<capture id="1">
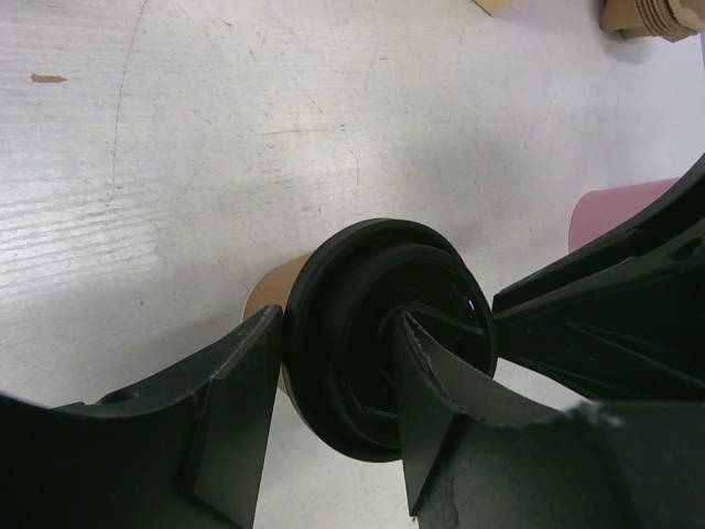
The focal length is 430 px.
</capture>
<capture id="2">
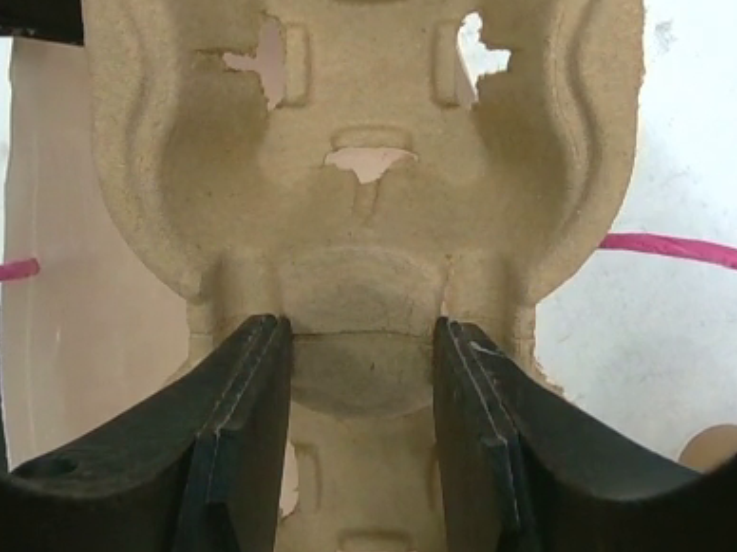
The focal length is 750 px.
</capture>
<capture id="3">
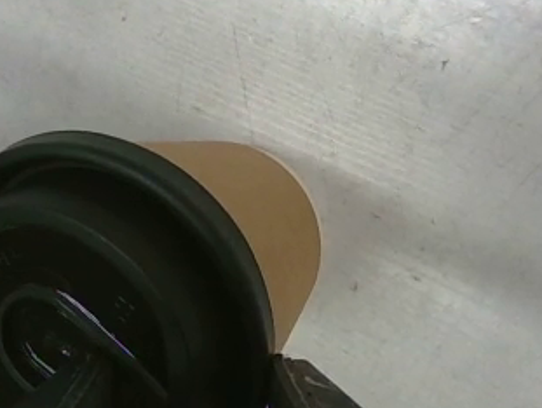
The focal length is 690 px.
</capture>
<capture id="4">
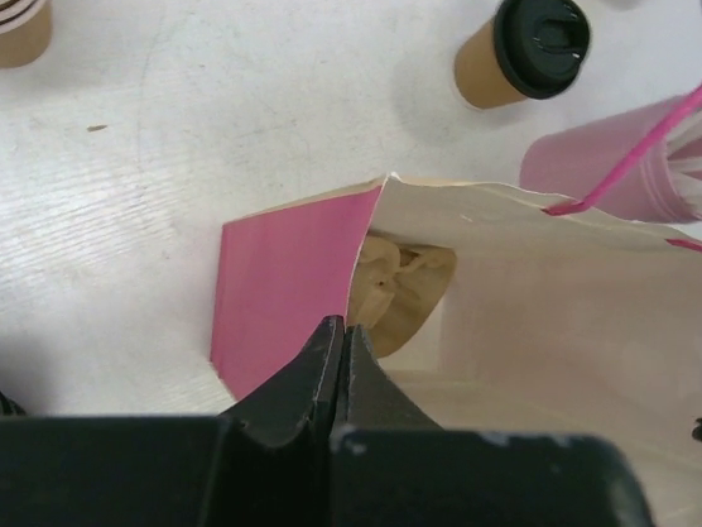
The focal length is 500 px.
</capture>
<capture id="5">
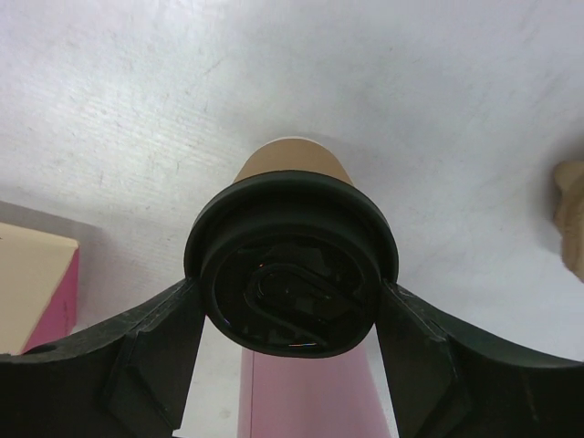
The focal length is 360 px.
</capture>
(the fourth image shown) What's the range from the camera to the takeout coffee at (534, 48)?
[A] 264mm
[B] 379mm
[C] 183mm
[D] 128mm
B
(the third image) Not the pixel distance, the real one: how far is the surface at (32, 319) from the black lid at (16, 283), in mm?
9mm
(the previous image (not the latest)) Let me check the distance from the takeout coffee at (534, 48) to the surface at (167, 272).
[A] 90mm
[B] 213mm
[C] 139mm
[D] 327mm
D
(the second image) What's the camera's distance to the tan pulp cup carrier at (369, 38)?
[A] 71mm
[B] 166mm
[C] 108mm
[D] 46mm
B
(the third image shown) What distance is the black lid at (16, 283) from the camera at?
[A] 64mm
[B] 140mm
B
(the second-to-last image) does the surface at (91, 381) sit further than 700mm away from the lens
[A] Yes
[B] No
B
